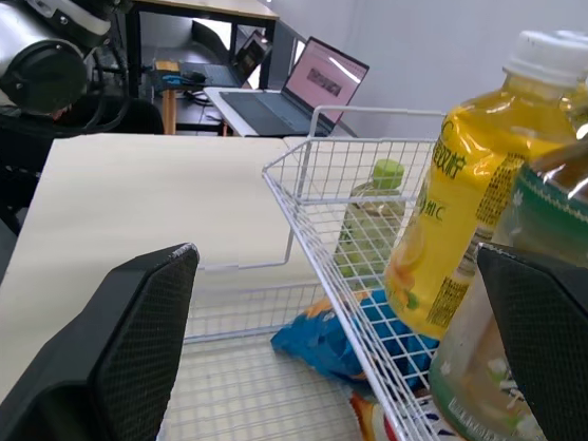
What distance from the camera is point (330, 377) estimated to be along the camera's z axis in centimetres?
32.0

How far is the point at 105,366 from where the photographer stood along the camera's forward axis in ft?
0.20

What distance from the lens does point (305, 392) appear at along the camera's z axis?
0.34 m

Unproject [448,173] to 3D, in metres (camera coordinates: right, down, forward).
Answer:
(0.070, -0.021, 0.184)

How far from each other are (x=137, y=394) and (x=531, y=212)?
121mm

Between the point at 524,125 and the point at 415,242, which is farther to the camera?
the point at 415,242

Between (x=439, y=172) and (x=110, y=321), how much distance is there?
0.532 feet

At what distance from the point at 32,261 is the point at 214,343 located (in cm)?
21.5

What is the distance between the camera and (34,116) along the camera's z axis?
32.9 cm

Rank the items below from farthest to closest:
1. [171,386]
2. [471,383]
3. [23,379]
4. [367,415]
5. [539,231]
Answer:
[367,415], [471,383], [539,231], [171,386], [23,379]

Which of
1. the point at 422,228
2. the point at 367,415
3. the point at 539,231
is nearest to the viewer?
the point at 539,231

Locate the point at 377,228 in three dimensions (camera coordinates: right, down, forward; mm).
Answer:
(81, 8, 401)

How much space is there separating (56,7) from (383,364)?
0.33 metres

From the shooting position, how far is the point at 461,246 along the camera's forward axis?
0.616 ft

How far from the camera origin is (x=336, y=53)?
46.25 inches

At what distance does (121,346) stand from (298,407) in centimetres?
29.6

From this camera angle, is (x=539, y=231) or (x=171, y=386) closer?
(x=171, y=386)

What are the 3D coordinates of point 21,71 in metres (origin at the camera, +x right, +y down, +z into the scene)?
(-0.192, -0.106, 0.295)

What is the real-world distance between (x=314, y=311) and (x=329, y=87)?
96.7cm

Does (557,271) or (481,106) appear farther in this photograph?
(481,106)

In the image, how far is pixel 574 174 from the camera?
122 mm

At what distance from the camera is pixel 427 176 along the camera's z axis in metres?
0.20

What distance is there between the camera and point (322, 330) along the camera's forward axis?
0.27 meters
